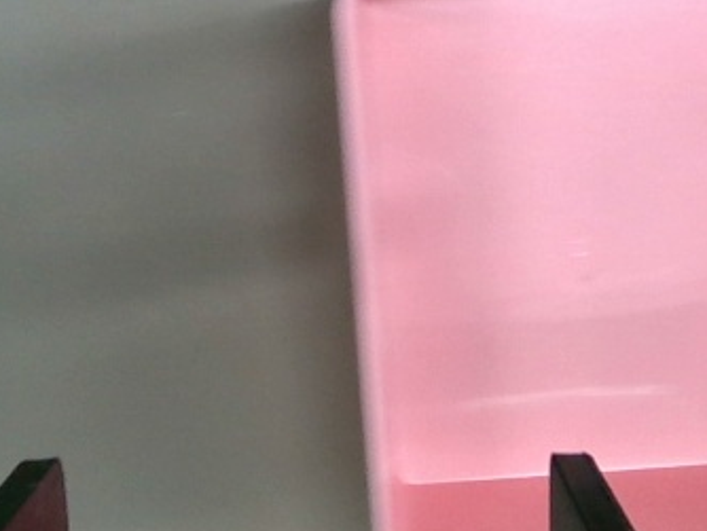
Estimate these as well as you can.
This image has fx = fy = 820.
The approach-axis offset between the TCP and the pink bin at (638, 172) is 28.3 centimetres.
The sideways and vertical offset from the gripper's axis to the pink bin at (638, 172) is 16.3 centimetres right and 2.6 centimetres up.
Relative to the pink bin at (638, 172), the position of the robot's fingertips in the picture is lower.
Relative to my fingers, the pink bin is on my right.
